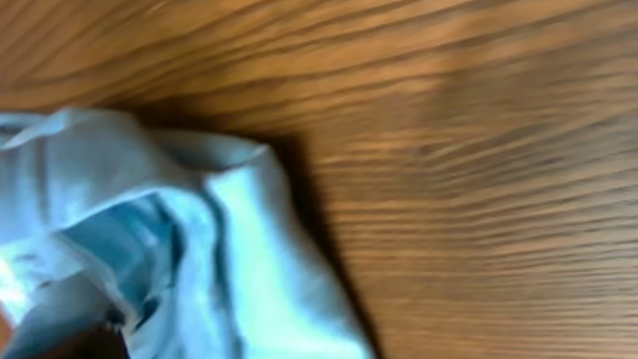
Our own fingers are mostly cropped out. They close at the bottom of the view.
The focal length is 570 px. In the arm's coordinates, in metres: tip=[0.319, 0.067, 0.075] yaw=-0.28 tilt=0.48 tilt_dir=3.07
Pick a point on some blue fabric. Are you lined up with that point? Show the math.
Blue fabric: pixel (126, 220)
Going straight down, the gripper lands at: (525, 138)
Offset right in the picture ≈ -0.120 m
Offset up in the picture ≈ -0.042 m
Picture right, in the arm's axes = (cos(yaw), sin(yaw)) = (cos(-0.28), sin(-0.28)) = (0.961, -0.276)
Picture up, in the arm's axes = (-sin(yaw), cos(yaw)) = (0.276, 0.961)
Move = offset right × picture right + offset up × picture up = -0.120 × (0.961, -0.276) + (-0.042) × (0.276, 0.961) = (-0.127, -0.007) m
Target = tip + move = (0.319, 0.067) + (-0.127, -0.007) = (0.192, 0.060) m
Distance to move = √((-0.127)² + (-0.007)²) = 0.127 m
Lined up (within 0.02 m)? 0.127 ≥ 0.02, so no
